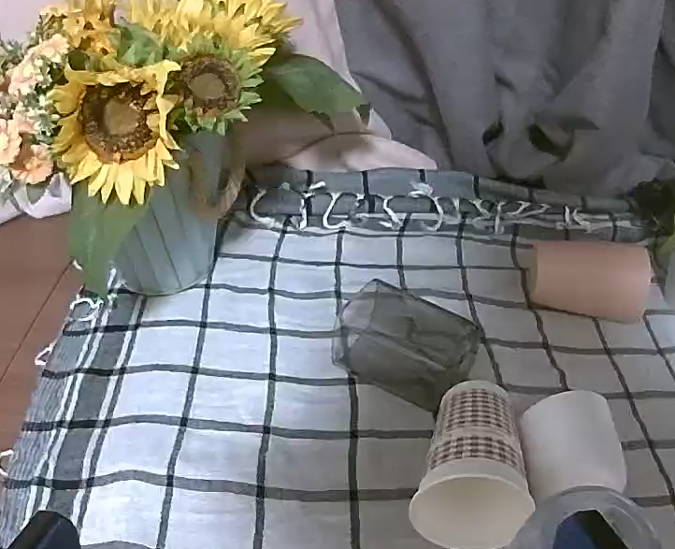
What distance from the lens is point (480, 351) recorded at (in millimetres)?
459

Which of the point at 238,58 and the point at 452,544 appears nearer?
the point at 452,544

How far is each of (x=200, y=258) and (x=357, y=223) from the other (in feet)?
0.57

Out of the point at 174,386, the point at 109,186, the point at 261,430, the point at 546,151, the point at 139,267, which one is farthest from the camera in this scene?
the point at 546,151

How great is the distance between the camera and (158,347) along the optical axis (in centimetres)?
45.0

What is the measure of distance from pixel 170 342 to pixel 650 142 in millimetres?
589

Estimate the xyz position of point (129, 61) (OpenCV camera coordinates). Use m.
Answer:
(-0.128, -0.138, 0.328)

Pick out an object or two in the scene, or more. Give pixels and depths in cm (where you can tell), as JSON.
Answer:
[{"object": "patterned paper cup", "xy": [468, 467], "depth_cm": 28.9}, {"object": "white cup", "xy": [571, 448], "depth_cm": 31.4}, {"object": "pink cup", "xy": [592, 280], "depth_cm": 47.3}, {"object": "dark glass cup", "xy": [408, 347]}, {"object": "sunflower vase", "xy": [160, 158], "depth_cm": 34.0}]

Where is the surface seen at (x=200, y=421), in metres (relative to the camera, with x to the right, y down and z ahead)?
(-0.097, 0.103, 0.389)

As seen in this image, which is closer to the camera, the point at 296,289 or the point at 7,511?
the point at 7,511

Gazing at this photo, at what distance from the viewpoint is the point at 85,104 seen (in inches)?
12.99

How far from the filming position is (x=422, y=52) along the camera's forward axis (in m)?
0.53

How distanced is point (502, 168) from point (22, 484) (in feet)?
1.82

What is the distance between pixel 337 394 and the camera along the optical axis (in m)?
0.42

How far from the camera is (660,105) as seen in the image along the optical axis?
0.57 m

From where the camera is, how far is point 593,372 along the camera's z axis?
0.44 metres

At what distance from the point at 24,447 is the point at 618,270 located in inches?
19.88

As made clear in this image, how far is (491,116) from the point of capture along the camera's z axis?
22.36 inches
